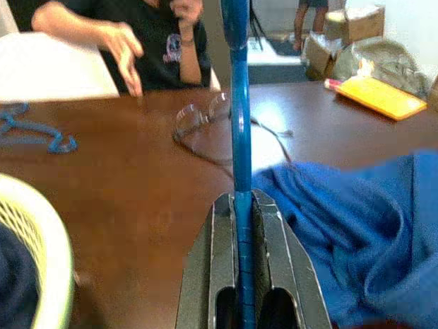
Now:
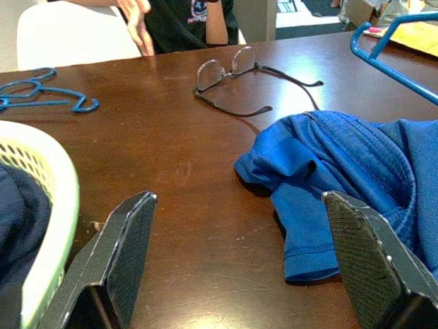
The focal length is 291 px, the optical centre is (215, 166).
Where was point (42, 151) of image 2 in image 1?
[32, 207]
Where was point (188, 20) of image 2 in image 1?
[164, 57]
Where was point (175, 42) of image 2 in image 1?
[152, 79]
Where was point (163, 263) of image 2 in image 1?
[147, 315]
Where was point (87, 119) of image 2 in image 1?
[64, 160]
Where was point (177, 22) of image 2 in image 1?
[154, 59]
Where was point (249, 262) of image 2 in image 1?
hidden
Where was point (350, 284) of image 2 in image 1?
on the gripper
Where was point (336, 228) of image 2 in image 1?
on the gripper
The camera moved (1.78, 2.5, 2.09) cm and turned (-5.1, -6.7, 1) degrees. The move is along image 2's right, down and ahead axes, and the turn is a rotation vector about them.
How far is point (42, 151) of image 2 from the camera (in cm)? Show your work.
Match in image 1: (32, 207)
Lens distortion: small
Without the rotation = (32, 207) rotated by (5.1, 6.7, -1) degrees = (78, 182)
Shift in x = 78 − 42 = 36 px
Pixels from centre = 78 − 215 = -137 px
Depth = (focal length × move right − pixels from centre × move ahead) / shift = (291 × 1.78 − (-137) × 2.09) / 36 = (517.98 − (-286.33)) / 36 = 804.31 / 36 = 22.3 cm
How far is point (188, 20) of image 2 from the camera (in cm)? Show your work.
Match in image 1: (164, 57)
Lens distortion: small
Without the rotation = (164, 57) rotated by (5.1, 6.7, -1) degrees = (195, 29)
Shift in y = 29 − 20 = 9 px, too small to triangulate
Depth ≈ 91.6 cm
